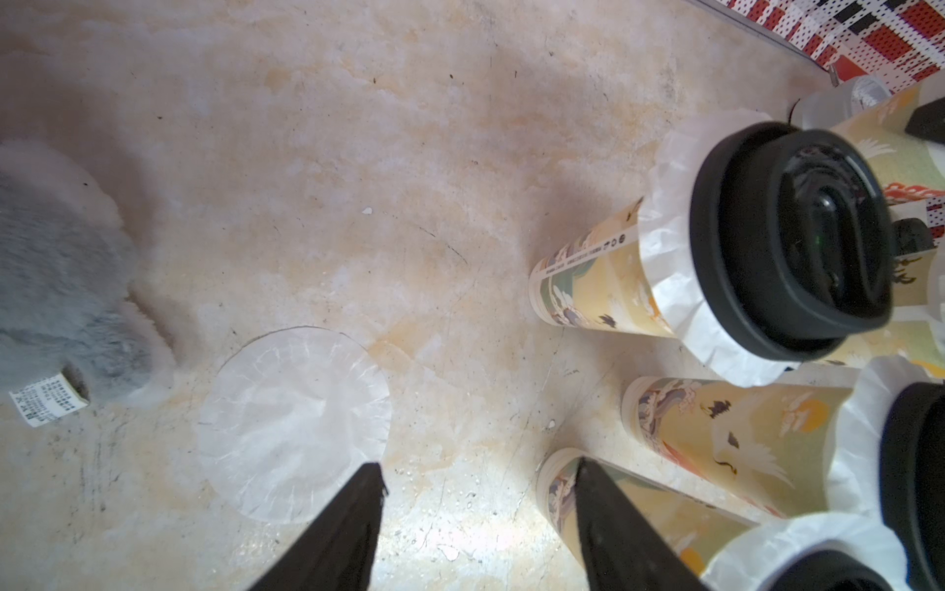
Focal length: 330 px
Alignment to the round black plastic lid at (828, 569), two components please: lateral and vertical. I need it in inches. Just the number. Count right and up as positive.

+4.8, -1.7

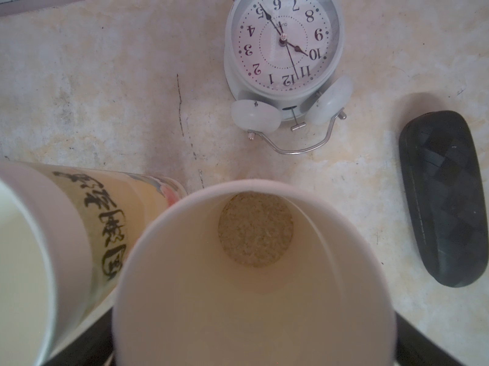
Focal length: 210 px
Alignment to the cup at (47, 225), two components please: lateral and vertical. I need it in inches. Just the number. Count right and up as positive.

-2.6, +1.8

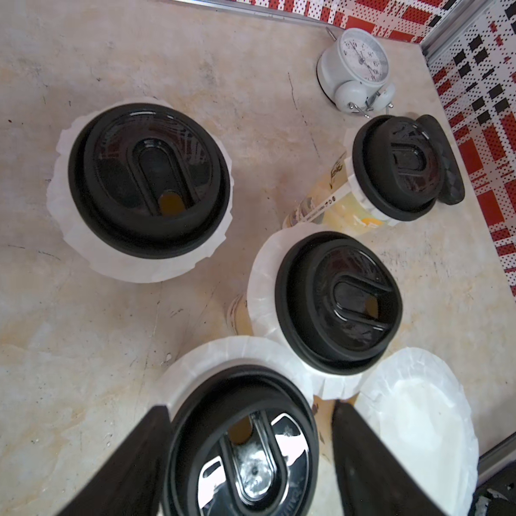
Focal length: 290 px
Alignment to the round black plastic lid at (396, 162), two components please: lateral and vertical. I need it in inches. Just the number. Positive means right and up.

+4.7, +1.7

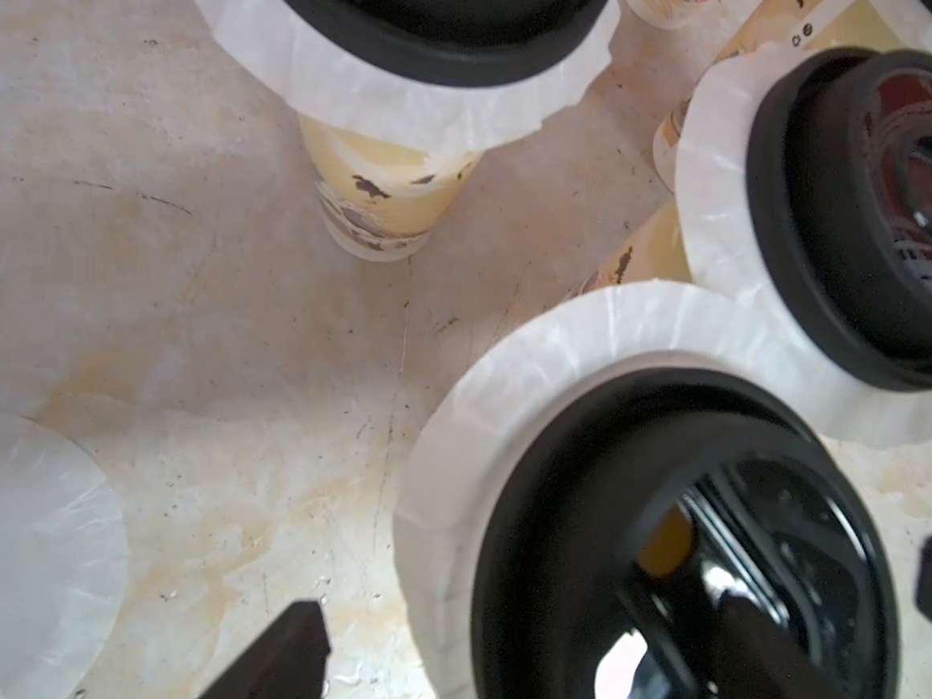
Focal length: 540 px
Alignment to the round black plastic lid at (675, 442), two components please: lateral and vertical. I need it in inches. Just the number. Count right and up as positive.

+1.1, +1.1

